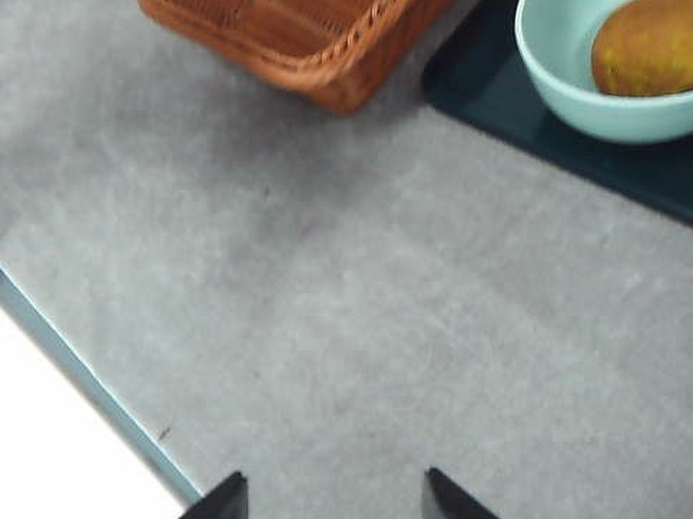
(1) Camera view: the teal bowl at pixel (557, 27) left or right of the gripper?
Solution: Right
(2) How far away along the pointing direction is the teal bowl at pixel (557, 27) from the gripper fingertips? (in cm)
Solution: 26.2 cm
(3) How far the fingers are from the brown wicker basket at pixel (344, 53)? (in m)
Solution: 0.283 m
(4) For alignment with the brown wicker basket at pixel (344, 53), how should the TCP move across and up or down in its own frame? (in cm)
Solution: Right 0.6 cm / up 8.8 cm
